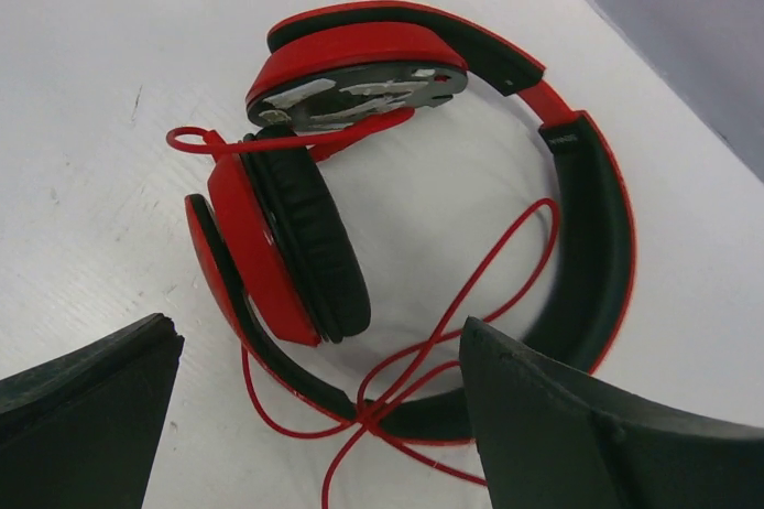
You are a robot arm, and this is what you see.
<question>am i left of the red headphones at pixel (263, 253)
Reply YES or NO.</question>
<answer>NO</answer>
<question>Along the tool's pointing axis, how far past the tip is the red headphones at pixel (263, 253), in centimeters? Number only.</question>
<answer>2.1</answer>
